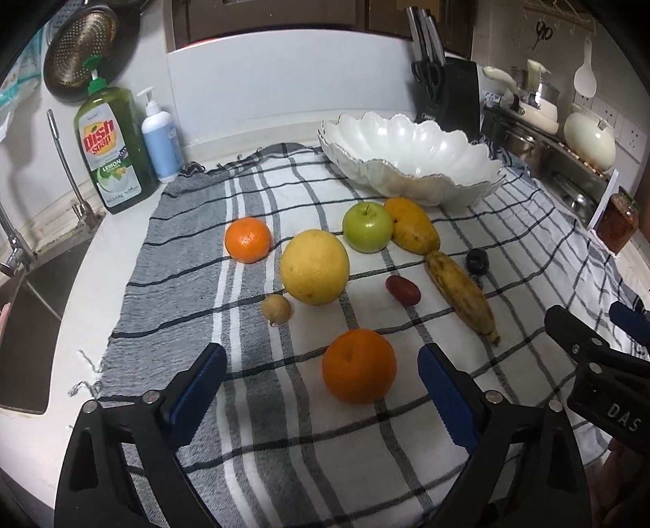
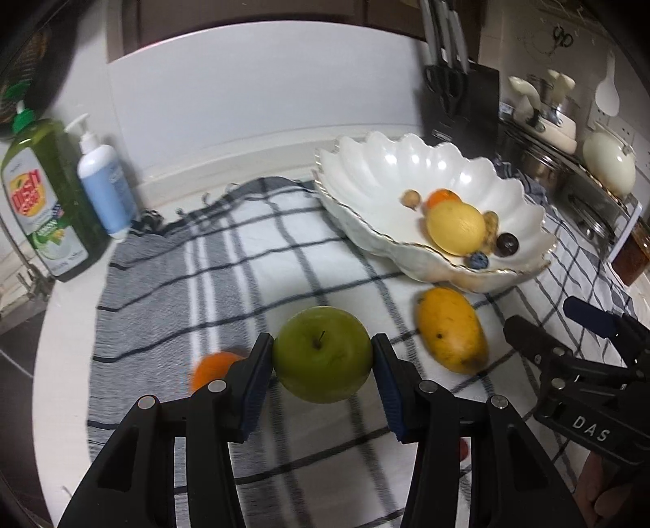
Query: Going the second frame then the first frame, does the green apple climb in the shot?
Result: yes
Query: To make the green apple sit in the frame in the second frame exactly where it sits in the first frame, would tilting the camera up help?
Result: no
